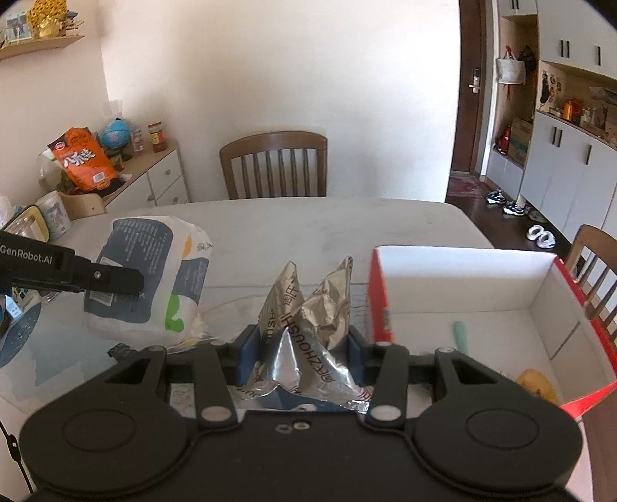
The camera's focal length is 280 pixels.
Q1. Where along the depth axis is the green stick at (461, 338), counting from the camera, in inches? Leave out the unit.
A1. 12.9

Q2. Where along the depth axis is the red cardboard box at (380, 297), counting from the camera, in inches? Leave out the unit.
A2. 10.9

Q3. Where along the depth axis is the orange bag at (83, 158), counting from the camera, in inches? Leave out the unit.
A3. 25.4

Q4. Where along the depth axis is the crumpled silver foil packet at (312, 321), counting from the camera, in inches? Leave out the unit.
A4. 4.9

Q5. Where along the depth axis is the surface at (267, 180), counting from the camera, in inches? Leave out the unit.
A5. 49.3

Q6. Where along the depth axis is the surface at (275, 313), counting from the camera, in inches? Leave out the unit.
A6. 5.2

